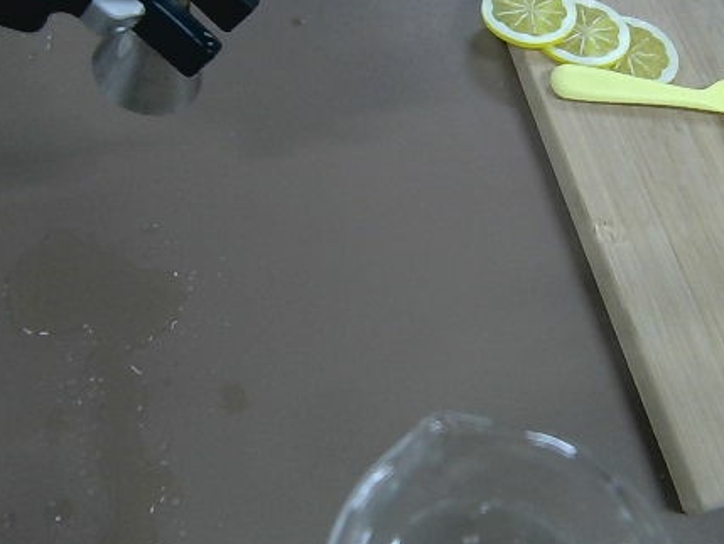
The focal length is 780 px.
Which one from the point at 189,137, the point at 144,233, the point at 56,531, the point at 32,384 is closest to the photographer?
the point at 56,531

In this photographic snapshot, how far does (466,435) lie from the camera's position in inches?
14.59

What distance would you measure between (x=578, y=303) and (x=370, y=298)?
0.111 metres

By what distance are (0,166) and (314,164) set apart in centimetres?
16.0

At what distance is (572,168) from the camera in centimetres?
42.6

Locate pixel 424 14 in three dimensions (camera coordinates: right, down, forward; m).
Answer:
(0.040, -0.164, 0.486)

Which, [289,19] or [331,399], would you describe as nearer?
[331,399]

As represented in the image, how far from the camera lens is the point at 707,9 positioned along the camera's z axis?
49.3 centimetres

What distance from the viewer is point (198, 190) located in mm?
414

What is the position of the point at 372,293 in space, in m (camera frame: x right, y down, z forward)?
(0.005, 0.011, 0.400)

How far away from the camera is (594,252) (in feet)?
1.348

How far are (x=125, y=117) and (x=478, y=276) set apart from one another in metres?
0.209

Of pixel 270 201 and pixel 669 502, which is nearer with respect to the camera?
pixel 669 502

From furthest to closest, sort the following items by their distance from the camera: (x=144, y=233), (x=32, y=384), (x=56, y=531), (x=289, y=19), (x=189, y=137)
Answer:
(x=289, y=19)
(x=189, y=137)
(x=144, y=233)
(x=32, y=384)
(x=56, y=531)

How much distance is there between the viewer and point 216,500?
0.349 meters

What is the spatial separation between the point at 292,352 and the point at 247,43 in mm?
194

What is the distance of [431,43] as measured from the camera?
0.476 metres

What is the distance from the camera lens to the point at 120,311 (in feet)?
1.251

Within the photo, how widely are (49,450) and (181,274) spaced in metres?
0.098

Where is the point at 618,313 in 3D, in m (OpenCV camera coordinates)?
(0.132, 0.021, 0.396)

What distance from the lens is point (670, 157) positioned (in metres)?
0.436

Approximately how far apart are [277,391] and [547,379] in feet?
0.437

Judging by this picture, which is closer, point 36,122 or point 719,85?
point 36,122
